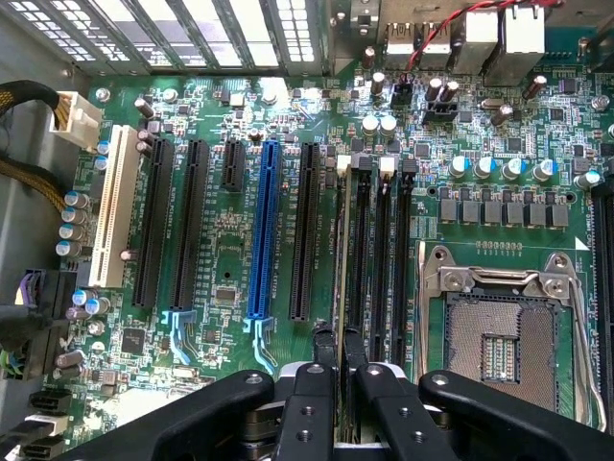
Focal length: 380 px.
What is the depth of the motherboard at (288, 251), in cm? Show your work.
Real size ≈ 27.5 cm
Endpoints: (63, 260), (594, 240)
Size in the image = √((594 - 63)² + (260 - 240)²) = 531 px
Distance from the camera = focal length × real size / size in the image = 380 × 27.5 / 531 = 19.7 cm
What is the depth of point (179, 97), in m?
0.216
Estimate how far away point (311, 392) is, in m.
0.097
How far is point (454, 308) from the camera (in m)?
0.180
